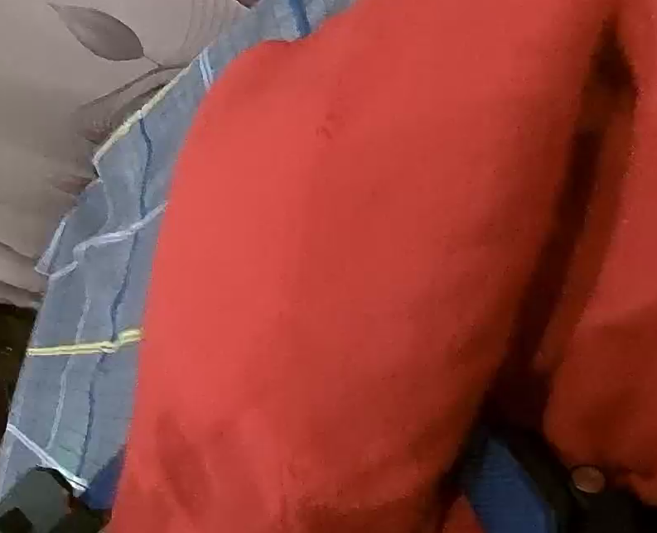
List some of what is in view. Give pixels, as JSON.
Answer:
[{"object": "red garment", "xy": [426, 284]}]

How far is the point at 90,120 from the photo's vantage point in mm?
480

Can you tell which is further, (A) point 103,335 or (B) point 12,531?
(A) point 103,335

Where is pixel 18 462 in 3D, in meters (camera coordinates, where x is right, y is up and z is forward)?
(-0.337, -0.235, 0.472)

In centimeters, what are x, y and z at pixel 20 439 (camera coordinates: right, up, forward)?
(-35.0, -21.5, 49.8)

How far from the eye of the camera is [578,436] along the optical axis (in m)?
0.092

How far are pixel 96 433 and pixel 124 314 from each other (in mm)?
90

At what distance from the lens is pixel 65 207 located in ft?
2.219

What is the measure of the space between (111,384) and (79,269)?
23.6 cm

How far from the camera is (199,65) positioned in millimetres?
364

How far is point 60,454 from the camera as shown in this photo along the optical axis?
1.188 ft

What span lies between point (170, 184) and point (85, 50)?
0.157 m

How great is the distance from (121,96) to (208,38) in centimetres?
12.9

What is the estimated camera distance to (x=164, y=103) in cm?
40.4

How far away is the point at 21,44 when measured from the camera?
0.366 m

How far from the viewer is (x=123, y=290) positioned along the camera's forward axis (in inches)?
14.87
